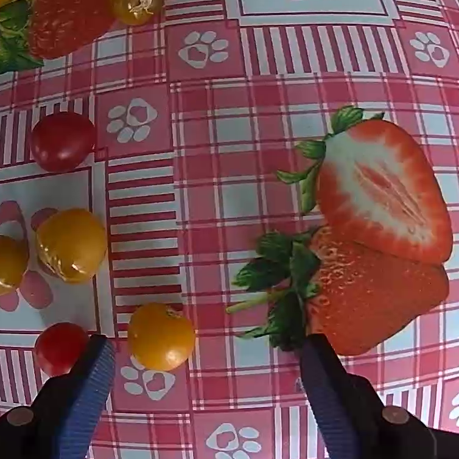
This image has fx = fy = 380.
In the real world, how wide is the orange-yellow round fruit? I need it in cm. The width of the orange-yellow round fruit is 2.2 cm.
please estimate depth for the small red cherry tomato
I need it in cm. The distance from the camera to the small red cherry tomato is 11.6 cm.
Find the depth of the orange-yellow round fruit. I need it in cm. From the look of it, the orange-yellow round fruit is 11.2 cm from the camera.
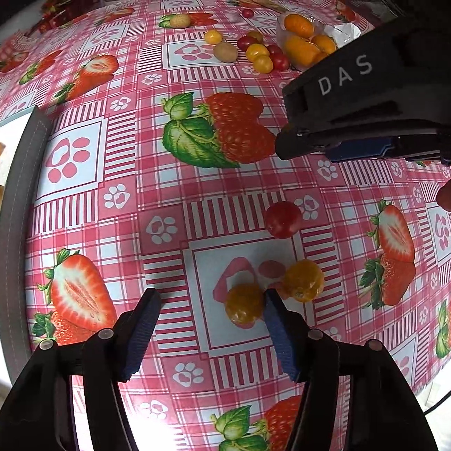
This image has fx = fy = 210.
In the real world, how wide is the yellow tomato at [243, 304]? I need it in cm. The width of the yellow tomato at [243, 304] is 2.1 cm.
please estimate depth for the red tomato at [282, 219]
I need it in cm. The distance from the camera to the red tomato at [282, 219] is 11.8 cm.
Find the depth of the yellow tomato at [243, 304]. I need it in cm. From the look of it, the yellow tomato at [243, 304] is 11.1 cm from the camera.
